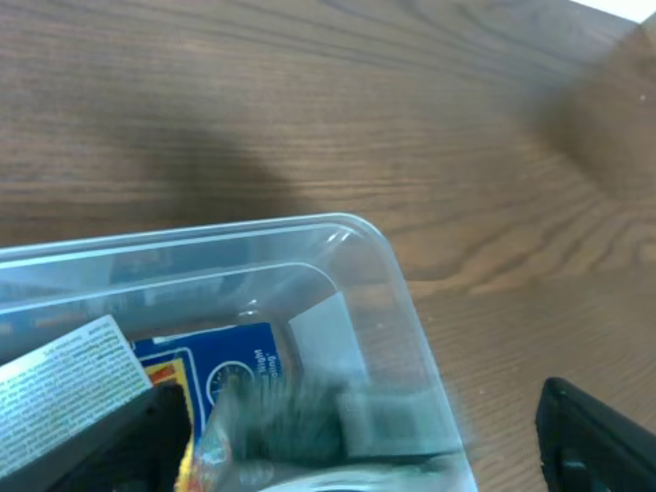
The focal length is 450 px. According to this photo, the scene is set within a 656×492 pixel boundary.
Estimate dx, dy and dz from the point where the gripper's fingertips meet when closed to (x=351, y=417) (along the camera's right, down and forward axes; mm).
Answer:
(5, 29, 68)

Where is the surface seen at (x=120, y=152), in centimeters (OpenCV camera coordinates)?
(-10.9, -4.9, 23.9)

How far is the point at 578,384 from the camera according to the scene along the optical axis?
1.015ft

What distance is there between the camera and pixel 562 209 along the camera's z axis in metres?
0.379

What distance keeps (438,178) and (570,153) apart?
181 mm

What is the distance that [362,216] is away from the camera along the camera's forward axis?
0.292 metres

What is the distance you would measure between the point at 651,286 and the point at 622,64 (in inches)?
12.66

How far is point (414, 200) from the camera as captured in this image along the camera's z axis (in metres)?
0.313

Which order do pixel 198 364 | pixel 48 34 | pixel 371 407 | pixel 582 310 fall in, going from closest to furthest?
pixel 371 407 < pixel 198 364 < pixel 48 34 < pixel 582 310

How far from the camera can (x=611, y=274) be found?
1.228ft

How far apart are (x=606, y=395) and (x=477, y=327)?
0.123 m

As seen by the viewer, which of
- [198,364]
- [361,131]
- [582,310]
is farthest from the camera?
[582,310]

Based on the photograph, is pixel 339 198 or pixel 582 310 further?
pixel 582 310

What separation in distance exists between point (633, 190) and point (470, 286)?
272 mm

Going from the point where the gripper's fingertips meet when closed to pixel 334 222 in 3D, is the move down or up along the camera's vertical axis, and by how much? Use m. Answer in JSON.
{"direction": "up", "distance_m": 0.042}

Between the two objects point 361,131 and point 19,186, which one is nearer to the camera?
point 19,186

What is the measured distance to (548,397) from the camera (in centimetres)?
8.8

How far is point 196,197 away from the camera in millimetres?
247

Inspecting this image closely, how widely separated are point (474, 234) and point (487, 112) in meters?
0.131

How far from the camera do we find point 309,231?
0.161 metres

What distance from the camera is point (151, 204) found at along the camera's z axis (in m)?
0.235

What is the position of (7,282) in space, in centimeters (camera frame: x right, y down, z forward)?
(-9.7, 1.1, 13.9)

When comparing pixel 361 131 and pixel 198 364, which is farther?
pixel 361 131

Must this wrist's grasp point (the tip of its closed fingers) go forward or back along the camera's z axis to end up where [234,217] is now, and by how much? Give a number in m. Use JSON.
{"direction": "forward", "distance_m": 0.157}

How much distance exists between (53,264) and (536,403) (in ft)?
0.938

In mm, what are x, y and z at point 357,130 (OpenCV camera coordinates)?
(21, -82, 316)

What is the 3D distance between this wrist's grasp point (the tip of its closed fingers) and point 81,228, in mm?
177
